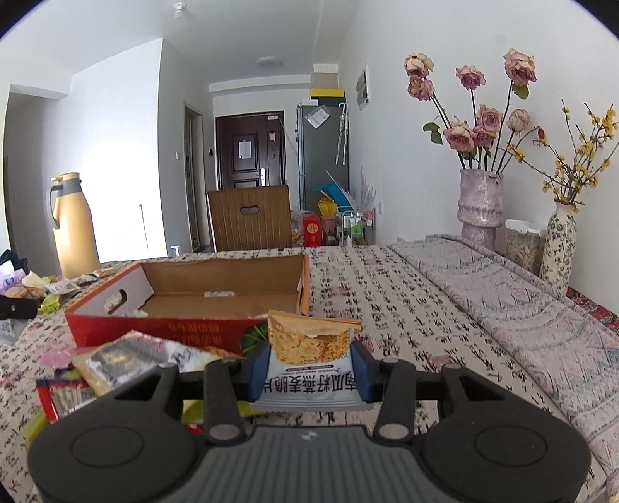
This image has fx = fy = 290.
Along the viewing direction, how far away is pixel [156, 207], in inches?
101.5
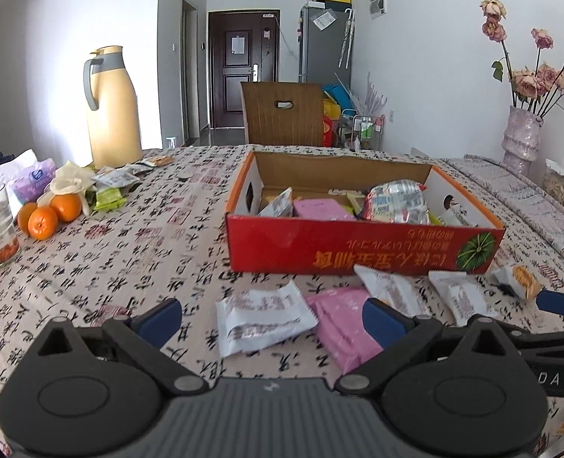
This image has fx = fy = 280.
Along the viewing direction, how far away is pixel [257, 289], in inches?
10.9
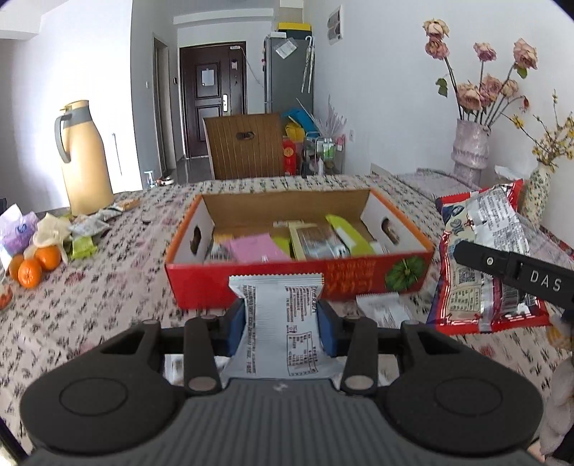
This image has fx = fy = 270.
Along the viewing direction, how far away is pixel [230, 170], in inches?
49.2
